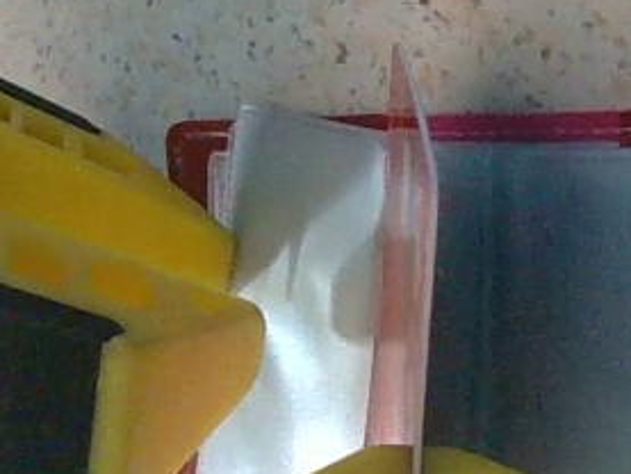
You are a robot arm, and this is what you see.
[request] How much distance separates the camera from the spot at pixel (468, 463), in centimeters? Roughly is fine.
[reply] Roughly 9 cm from the viewpoint.
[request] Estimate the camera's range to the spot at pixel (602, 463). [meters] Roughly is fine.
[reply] About 0.12 m from the camera.
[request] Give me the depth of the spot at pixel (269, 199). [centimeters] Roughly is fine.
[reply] Looks like 16 cm.
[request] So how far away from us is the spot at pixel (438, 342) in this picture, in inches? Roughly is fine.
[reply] About 6 in from the camera.
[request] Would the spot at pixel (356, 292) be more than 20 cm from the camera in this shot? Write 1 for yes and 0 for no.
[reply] 0
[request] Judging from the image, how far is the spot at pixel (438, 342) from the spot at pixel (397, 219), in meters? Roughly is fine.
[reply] Around 0.02 m.
